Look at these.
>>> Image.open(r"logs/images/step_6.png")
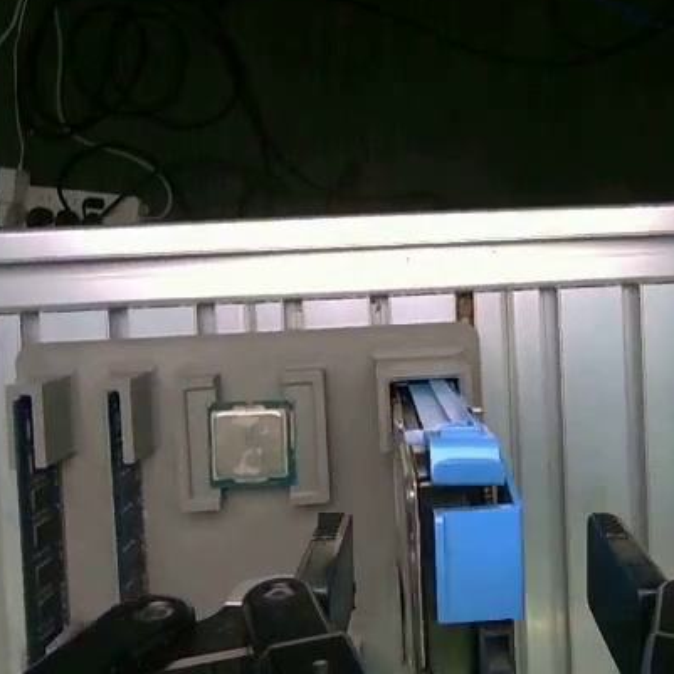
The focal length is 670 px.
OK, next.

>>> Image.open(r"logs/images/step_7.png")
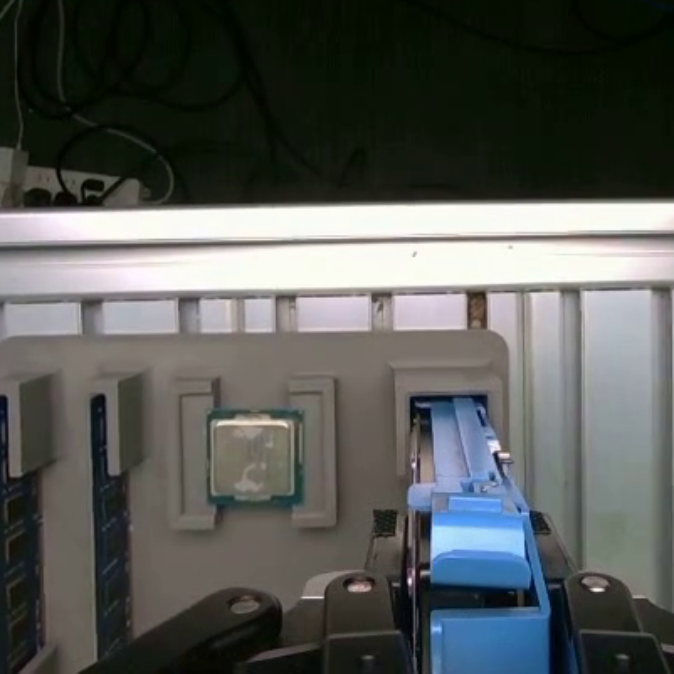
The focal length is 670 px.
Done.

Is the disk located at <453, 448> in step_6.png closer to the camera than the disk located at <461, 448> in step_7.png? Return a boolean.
True
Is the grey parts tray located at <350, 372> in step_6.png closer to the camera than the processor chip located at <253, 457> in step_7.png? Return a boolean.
False
